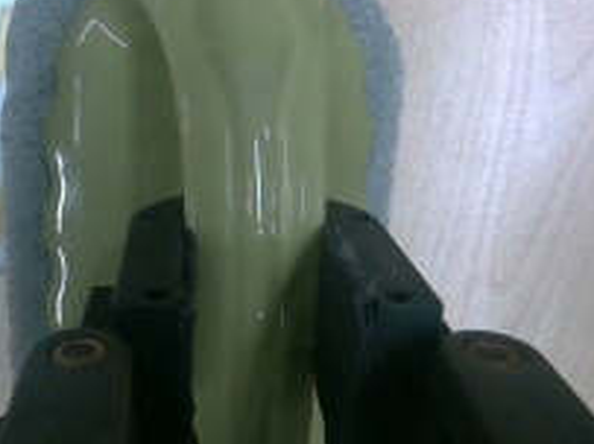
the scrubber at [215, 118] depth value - 9.4 cm
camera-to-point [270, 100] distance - 9.6 cm
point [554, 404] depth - 6.8 cm
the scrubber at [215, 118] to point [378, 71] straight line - 5.1 cm
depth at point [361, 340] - 8.0 cm
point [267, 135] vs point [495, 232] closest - point [267, 135]
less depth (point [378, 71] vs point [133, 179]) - point [133, 179]
